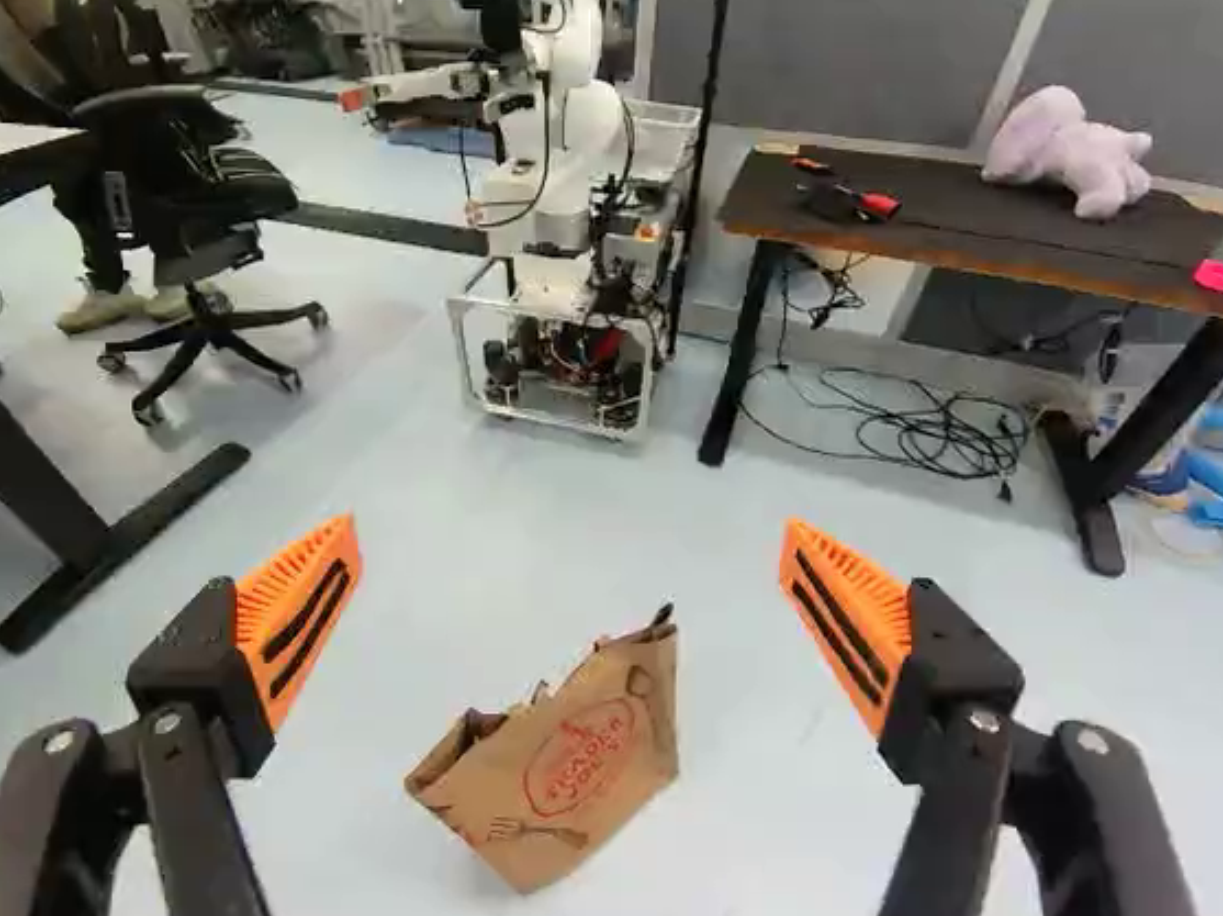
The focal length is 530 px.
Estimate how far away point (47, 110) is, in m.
1.061
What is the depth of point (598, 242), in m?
1.213
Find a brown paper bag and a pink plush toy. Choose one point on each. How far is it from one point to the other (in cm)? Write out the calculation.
Brown paper bag: pixel (585, 763), depth ≈ 71.3 cm
Pink plush toy: pixel (1072, 157), depth ≈ 101.0 cm
Difference across the image ≈ 138.0 cm
Depth difference = 101.0 − 71.3 = 29.7 cm
Distance = √(difference across the image² + depth difference²) = √(138.0² + 29.7²) = 141.2 cm
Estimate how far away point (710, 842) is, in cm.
79.0
